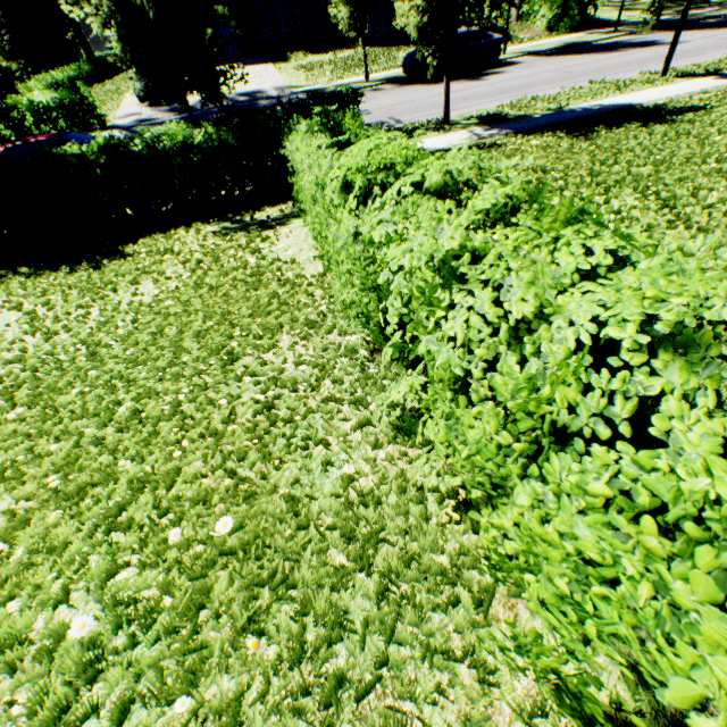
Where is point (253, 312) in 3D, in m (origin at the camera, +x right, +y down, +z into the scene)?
(-1.35, -0.62, 4.47)

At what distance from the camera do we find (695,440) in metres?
1.06

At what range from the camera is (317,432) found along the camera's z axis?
9.02ft

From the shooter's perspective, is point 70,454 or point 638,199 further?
point 638,199

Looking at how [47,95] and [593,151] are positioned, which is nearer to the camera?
[593,151]

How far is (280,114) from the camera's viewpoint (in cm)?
790

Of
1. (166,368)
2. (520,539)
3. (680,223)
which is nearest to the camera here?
(520,539)

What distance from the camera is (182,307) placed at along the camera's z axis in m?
4.84

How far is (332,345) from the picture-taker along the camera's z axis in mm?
3691

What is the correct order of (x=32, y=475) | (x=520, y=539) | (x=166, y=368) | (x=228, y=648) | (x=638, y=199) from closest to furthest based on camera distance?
(x=520, y=539) < (x=228, y=648) < (x=32, y=475) < (x=166, y=368) < (x=638, y=199)

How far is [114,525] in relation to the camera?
89.7 inches

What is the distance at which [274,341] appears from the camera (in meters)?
3.84

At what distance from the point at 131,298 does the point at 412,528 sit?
543 centimetres

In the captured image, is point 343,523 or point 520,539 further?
point 343,523

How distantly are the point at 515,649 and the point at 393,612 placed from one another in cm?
49

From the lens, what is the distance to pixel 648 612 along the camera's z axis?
725 mm

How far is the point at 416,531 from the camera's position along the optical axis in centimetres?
197

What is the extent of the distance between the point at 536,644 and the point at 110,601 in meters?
1.93

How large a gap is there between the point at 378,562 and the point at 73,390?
3572 millimetres

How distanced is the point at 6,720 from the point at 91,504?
118 cm

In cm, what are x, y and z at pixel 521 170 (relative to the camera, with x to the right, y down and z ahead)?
(327, -397, 750)

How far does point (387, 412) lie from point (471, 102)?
51.4ft

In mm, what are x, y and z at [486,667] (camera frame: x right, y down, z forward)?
(522, 1286, 1538)
